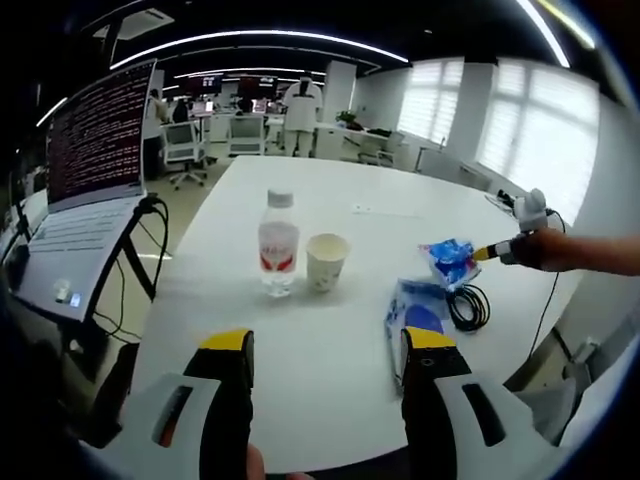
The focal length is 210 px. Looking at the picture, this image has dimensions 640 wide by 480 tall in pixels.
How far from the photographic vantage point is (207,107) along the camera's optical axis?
2480 millimetres

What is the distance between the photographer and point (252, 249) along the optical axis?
42.0 centimetres

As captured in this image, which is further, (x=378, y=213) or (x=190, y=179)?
(x=190, y=179)

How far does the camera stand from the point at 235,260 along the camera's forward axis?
38.6 centimetres

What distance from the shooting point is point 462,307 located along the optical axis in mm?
363

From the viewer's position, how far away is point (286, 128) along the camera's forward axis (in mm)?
2507

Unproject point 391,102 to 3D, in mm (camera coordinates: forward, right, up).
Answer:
(4411, 1639, 3473)

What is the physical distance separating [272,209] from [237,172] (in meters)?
0.648

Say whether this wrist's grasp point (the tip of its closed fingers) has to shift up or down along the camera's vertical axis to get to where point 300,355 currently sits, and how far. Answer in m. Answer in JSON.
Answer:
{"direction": "down", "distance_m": 0.108}

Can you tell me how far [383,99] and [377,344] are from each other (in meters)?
6.122

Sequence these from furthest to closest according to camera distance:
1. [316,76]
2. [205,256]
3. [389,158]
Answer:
[316,76] > [389,158] > [205,256]

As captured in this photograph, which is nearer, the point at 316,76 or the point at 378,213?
the point at 378,213

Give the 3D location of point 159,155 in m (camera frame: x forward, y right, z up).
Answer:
(2.239, -2.501, 1.245)

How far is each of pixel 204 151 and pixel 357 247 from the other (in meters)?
2.862

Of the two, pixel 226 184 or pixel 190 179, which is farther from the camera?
pixel 190 179

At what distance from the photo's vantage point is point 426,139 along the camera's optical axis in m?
3.481

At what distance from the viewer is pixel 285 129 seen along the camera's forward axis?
2529 mm

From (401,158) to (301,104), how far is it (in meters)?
1.855

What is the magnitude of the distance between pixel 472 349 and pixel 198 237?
609 millimetres

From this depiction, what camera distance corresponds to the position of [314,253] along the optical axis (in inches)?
12.41

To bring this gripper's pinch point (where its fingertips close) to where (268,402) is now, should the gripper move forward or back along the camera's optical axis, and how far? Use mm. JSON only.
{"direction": "forward", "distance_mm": 69}

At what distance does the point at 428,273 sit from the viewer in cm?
44.4

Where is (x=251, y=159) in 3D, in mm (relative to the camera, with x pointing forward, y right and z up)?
(958, -377, 396)

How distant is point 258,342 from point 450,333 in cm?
31.6

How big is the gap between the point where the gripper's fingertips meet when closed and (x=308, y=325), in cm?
19.5

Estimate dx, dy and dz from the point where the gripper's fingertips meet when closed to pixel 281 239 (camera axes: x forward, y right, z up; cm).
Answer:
(14.4, -5.6, 5.0)

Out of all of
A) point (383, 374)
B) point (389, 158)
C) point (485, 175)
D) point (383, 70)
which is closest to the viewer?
point (383, 374)
